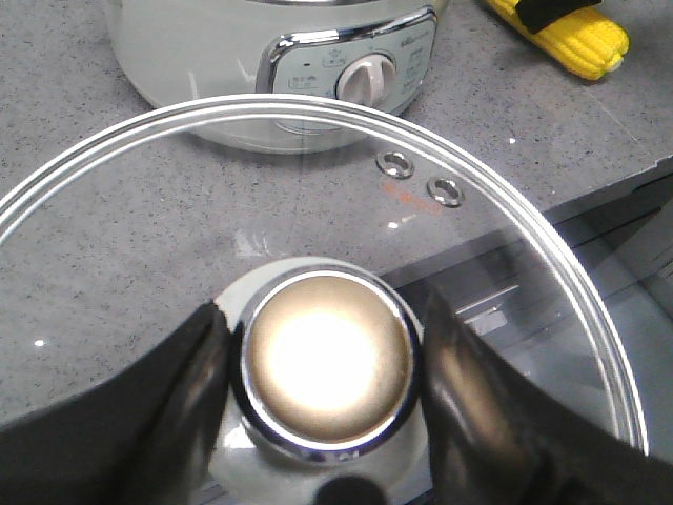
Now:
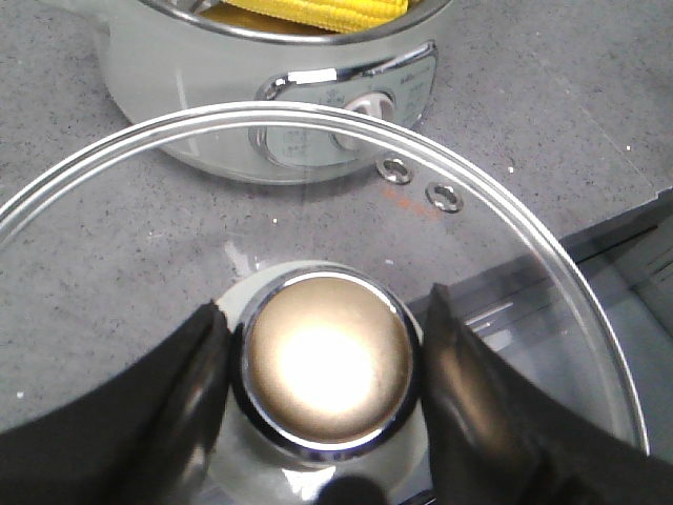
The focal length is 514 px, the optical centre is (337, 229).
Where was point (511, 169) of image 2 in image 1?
[512, 141]
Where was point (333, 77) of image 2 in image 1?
[335, 37]
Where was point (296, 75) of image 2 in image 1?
[299, 36]
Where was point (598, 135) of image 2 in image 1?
[597, 108]
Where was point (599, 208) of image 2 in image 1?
[599, 176]
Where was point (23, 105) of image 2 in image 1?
[39, 85]
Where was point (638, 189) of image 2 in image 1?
[637, 158]
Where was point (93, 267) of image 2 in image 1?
[107, 232]
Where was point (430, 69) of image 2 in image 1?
[429, 35]
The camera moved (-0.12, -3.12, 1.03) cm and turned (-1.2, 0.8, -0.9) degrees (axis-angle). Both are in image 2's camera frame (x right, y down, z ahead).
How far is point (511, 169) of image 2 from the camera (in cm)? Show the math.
Match in image 1: (512, 141)
Lens distortion: small
Without the rotation = (512, 141) rotated by (1.2, -0.8, 0.9) degrees = (506, 133)
Parallax in y = 133 - 169 = -36 px
Pixels from centre = 133 - 229 = -96 px
Depth = (focal length · move down - pixels from centre · move ahead) / parallax = (514 · (-3.12) - (-96) · 1.03) / (-36) = (-1603.68 - (-98.88)) / (-36) = -1504.8 / (-36) = 41.8 cm
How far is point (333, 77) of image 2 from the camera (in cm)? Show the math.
Match in image 1: (335, 37)
Lens distortion: small
Without the rotation = (335, 37) rotated by (1.2, -0.8, 0.9) degrees = (331, 25)
Parallax in y = 25 - 77 = -52 px
Pixels from centre = 25 - 229 = -204 px
Depth = (focal length · move down - pixels from centre · move ahead) / parallax = (514 · (-3.12) - (-204) · 1.03) / (-52) = (-1603.68 - (-210.12)) / (-52) = -1393.56 / (-52) = 26.8 cm
